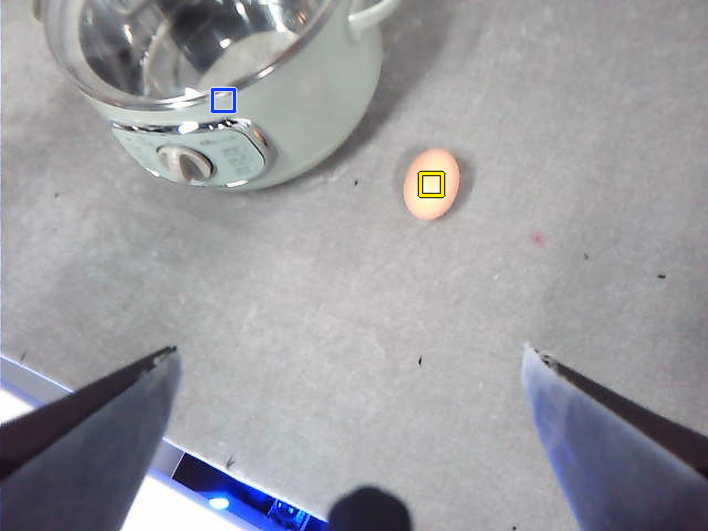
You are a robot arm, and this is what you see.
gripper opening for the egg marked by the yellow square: 4.4 centimetres
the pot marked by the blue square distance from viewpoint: 32.7 centimetres
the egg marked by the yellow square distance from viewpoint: 38.4 centimetres
